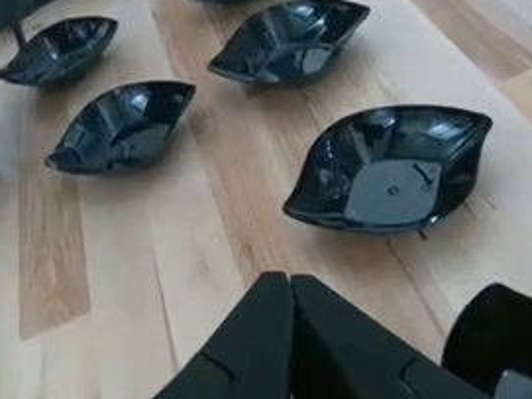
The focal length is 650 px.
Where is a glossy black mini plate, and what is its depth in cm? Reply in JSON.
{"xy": [387, 177], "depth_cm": 31.9}
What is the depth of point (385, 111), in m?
0.34
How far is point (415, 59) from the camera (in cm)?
39.6
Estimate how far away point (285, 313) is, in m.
0.09
